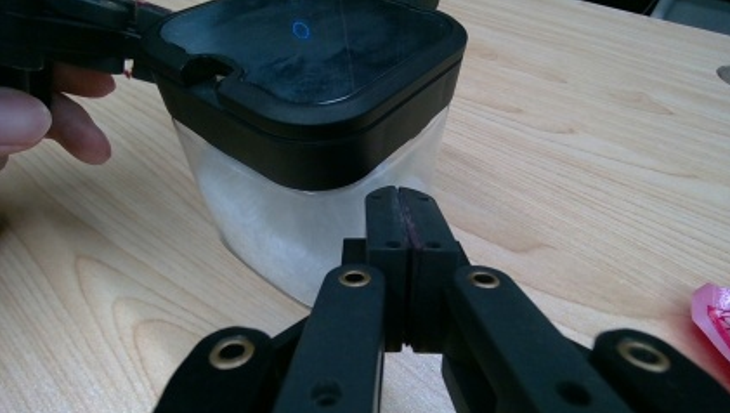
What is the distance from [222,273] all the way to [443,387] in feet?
0.30

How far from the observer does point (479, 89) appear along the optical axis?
252 millimetres

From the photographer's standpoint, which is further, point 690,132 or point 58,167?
point 690,132

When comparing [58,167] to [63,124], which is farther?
[58,167]

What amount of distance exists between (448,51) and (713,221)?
171 millimetres

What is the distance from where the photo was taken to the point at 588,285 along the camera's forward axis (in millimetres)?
152

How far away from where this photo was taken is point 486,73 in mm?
267

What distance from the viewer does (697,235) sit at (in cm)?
17.2

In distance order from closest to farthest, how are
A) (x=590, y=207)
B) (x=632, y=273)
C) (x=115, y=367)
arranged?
(x=115, y=367) < (x=632, y=273) < (x=590, y=207)

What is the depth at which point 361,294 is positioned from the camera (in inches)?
2.67

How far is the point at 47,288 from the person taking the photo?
144mm

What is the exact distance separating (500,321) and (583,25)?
36.9 centimetres

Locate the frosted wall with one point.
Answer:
(302, 226)

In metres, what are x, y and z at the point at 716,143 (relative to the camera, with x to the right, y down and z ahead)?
(0.207, -0.037, 0.221)

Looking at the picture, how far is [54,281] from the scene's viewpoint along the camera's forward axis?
14.6cm

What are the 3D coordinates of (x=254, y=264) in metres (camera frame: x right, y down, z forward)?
(-0.044, 0.023, 0.148)

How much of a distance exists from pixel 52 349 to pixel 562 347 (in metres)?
0.16

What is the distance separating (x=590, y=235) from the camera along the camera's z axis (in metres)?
0.17
